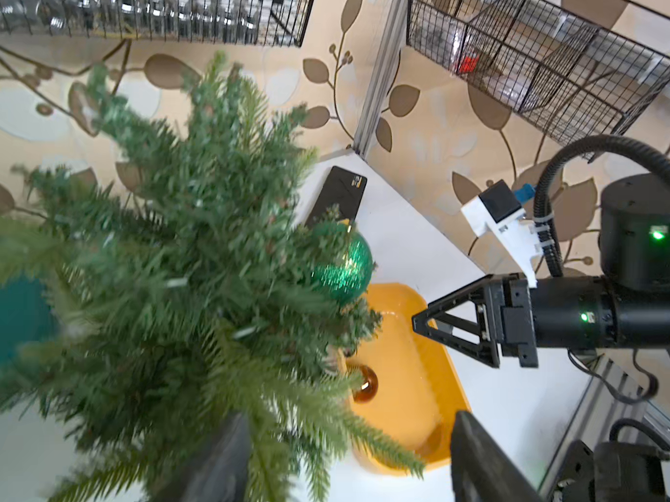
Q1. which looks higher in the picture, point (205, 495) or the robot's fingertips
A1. The robot's fingertips are higher in the picture.

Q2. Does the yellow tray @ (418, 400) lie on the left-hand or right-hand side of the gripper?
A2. From what I can see, right.

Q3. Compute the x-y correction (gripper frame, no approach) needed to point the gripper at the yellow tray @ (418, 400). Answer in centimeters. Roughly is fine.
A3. It's 10 centimeters to the right and 33 centimeters down.

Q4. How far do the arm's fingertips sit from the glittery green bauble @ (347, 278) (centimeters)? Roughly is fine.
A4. Approximately 11 centimeters.

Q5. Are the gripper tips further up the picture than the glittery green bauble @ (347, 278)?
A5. No.

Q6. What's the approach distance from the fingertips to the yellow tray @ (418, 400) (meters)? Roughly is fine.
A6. Still 0.27 meters.

